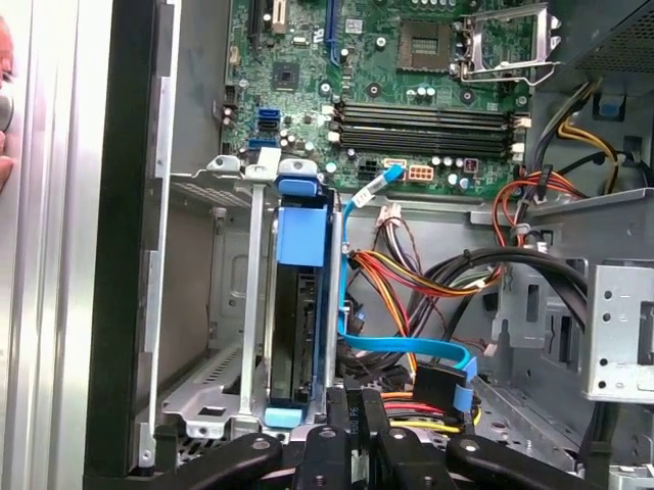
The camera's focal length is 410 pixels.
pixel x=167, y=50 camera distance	17 cm.
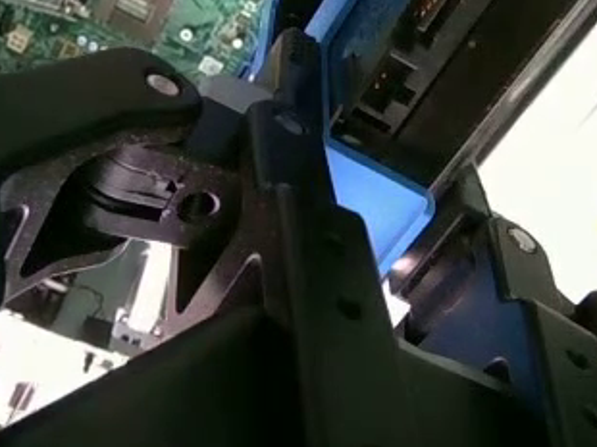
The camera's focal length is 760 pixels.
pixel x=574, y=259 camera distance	58 cm.
